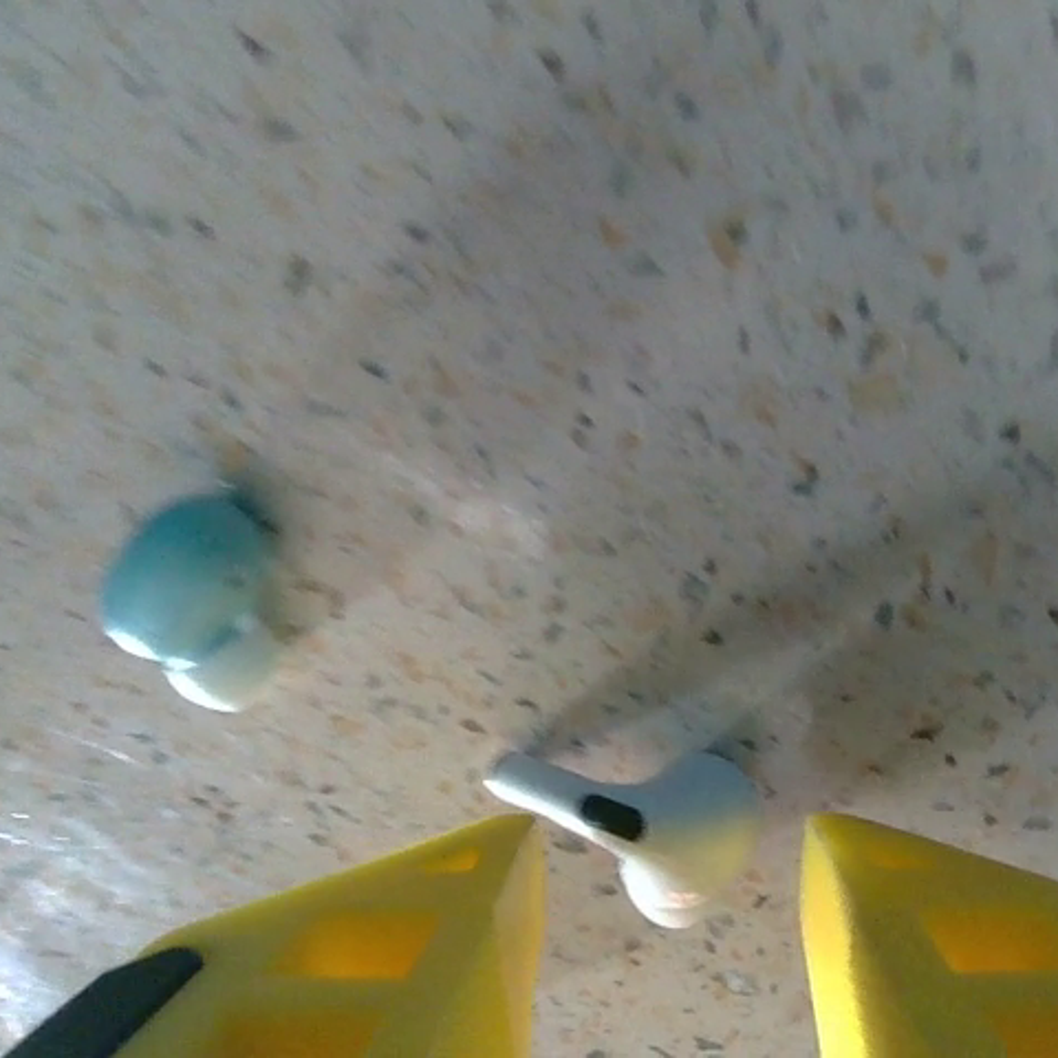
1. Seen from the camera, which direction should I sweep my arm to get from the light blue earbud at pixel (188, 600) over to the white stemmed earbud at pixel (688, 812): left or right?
Right
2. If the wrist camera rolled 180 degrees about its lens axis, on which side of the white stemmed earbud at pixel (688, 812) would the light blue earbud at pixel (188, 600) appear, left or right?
Right
